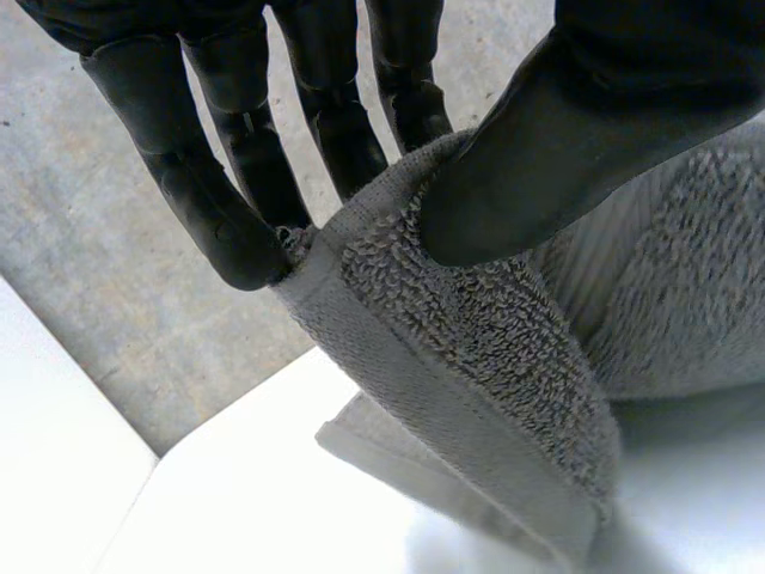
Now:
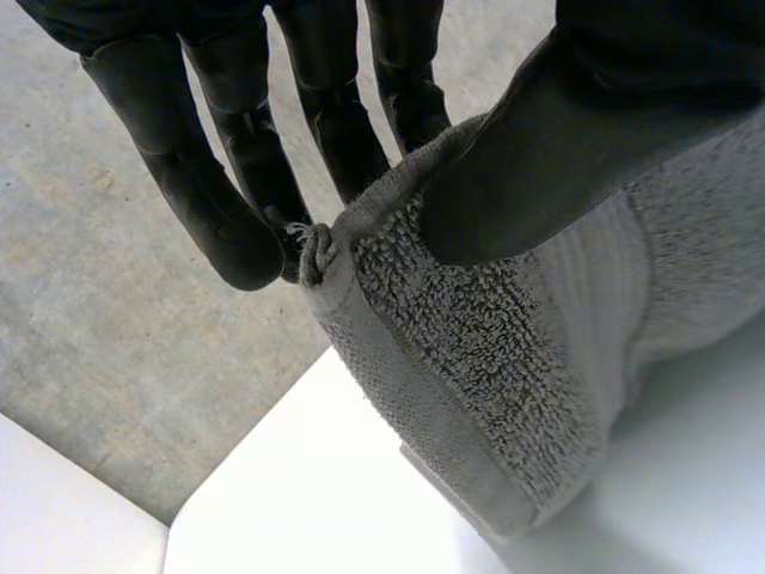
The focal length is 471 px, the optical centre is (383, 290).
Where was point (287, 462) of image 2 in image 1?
[283, 417]
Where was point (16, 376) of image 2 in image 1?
[44, 266]
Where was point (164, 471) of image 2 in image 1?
[168, 401]
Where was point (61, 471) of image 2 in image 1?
[64, 372]
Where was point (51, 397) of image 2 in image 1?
[73, 296]
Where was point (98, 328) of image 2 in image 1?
[131, 235]
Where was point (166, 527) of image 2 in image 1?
[157, 458]
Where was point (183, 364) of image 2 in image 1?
[209, 293]
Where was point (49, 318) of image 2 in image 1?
[86, 215]
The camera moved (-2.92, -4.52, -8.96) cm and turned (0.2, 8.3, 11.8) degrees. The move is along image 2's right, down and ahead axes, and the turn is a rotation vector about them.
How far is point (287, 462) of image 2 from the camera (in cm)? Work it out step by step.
Same point in image 1: (283, 417)
Lens distortion: small
Without the rotation = (283, 417) rotated by (-0.2, -8.3, -11.8) degrees = (239, 449)
Parallax in x = 239 - 287 = -48 px
Pixels from centre = 239 - 383 = -144 px
Depth = (focal length * move right - pixels from centre * move ahead) / parallax = (471 * (-2.92) - (-144) * (-8.96)) / (-48) = (-1375.32 - 1290.24) / (-48) = -2665.56 / (-48) = 55.5 cm
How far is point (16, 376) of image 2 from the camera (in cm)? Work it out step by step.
Same point in image 1: (44, 266)
Lens distortion: small
Without the rotation = (44, 266) rotated by (-0.2, -8.3, -11.8) degrees = (-69, 351)
Parallax in x = -69 - 16 = -85 px
Pixels from centre = -69 - 383 = -452 px
Depth = (focal length * move right - pixels from centre * move ahead) / parallax = (471 * (-2.92) - (-452) * (-8.96)) / (-85) = (-1375.32 - 4049.92) / (-85) = -5425.24 / (-85) = 63.8 cm
